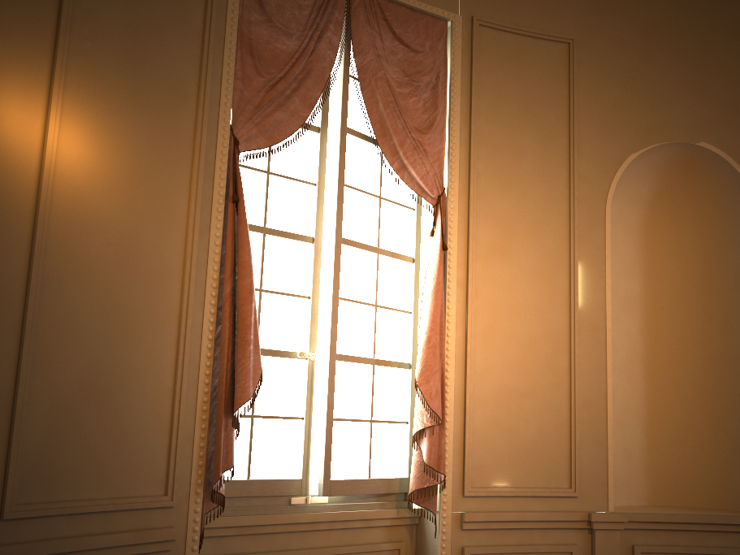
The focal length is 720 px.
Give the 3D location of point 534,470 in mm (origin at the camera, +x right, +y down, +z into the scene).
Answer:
(926, 1082, 3946)

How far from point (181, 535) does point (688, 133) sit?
370 cm

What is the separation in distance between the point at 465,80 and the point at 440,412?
77.4 inches

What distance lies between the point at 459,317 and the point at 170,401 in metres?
1.66

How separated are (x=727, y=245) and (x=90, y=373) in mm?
3818

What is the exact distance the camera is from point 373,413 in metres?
3.87

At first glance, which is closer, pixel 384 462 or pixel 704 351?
pixel 384 462

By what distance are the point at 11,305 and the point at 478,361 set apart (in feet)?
7.70

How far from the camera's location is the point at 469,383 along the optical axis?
392 cm

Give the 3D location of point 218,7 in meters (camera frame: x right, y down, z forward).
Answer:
(-0.70, -1.25, 3.49)

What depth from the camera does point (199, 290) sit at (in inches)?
127

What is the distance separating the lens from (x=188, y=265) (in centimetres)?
317

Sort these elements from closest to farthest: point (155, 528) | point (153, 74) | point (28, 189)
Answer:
point (28, 189) → point (155, 528) → point (153, 74)

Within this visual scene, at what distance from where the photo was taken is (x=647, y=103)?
449cm

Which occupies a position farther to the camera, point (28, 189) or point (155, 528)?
point (155, 528)

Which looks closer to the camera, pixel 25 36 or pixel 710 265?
pixel 25 36

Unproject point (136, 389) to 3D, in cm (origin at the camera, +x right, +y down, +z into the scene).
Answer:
(-93, 45, 294)

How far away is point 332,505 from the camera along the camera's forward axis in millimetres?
3674

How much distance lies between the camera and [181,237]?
125 inches

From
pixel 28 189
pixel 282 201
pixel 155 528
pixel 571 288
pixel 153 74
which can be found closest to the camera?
pixel 28 189

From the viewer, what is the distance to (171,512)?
9.78 feet

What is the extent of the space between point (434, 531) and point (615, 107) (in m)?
2.79

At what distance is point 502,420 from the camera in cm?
396
